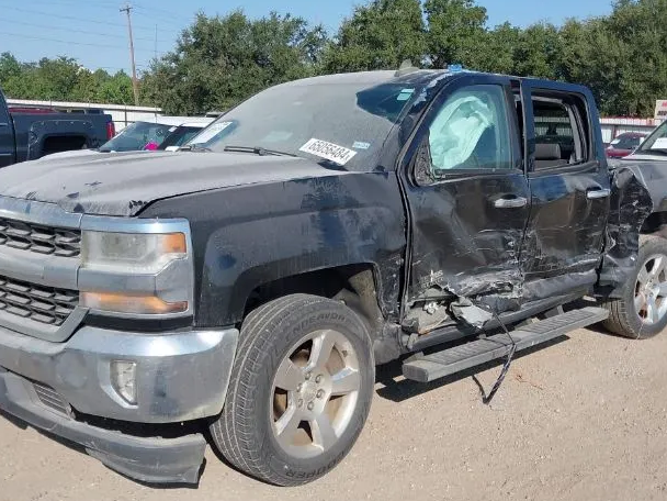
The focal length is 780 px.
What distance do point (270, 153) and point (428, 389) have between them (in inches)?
72.8

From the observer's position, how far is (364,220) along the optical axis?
374 cm

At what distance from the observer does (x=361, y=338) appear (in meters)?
3.73

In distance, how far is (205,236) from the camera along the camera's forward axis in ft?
10.3

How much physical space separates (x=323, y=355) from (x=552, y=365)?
8.55 feet

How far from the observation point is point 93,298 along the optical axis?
10.2 ft

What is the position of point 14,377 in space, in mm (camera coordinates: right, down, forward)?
(-1403, 558, 3404)

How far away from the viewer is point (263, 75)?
1699 inches

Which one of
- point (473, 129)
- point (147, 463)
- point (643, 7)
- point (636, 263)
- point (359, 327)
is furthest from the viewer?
point (643, 7)

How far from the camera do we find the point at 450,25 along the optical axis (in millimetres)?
39724

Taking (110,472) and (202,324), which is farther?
(110,472)

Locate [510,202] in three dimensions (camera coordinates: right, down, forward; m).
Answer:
(1.04, -0.28, 4.55)

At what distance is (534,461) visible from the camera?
4.04 m

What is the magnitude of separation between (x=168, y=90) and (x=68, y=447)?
42.7m

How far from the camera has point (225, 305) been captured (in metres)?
3.18

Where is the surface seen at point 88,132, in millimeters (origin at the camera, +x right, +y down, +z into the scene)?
(-4177, -2005, 13348)

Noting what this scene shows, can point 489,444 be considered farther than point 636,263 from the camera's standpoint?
No

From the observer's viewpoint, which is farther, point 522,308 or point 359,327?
point 522,308

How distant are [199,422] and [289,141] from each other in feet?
5.41

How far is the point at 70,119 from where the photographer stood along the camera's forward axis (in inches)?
523

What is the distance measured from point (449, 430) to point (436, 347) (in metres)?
0.89

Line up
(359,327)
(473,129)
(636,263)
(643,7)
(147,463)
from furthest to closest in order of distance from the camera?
(643,7) → (636,263) → (473,129) → (359,327) → (147,463)

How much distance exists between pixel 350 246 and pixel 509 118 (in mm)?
1692
